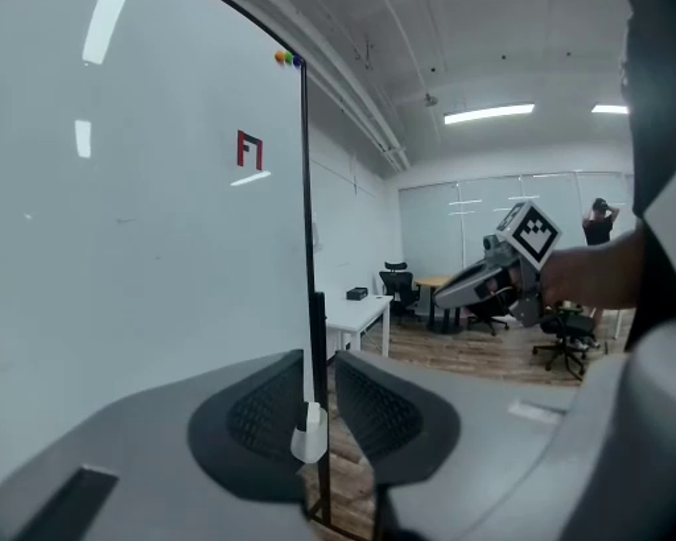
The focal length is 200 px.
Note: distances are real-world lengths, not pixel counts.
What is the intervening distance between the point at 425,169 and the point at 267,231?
3.90 meters

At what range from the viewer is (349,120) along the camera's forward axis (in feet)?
8.09

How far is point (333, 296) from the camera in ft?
6.92

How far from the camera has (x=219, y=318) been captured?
22.4cm

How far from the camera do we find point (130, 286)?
0.433 ft

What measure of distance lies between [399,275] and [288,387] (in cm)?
309.9

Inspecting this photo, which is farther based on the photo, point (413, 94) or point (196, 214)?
point (413, 94)

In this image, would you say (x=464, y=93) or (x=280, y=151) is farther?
(x=464, y=93)

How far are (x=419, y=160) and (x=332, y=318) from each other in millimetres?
3425

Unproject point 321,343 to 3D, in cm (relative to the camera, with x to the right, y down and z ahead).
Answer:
(-3.4, 15.8, 41.8)

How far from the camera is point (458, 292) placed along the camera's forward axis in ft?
0.87

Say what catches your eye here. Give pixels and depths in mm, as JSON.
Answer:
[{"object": "box", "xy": [309, 432], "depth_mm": 300}]

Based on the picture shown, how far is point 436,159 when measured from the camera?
10.403ft

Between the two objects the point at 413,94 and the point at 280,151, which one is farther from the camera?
the point at 413,94

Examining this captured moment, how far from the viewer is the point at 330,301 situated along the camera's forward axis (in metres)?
1.90

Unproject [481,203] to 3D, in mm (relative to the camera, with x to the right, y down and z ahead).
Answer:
(2454, -1076, 2936)

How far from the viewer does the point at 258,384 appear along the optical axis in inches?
2.99

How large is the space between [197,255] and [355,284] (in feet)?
7.97
